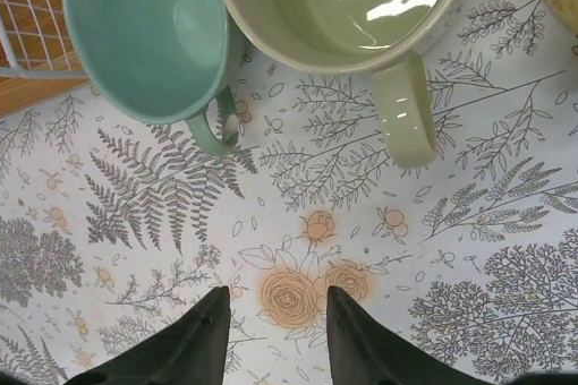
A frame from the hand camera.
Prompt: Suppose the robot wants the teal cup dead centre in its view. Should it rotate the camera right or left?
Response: left

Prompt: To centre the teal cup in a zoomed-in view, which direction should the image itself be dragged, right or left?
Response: right

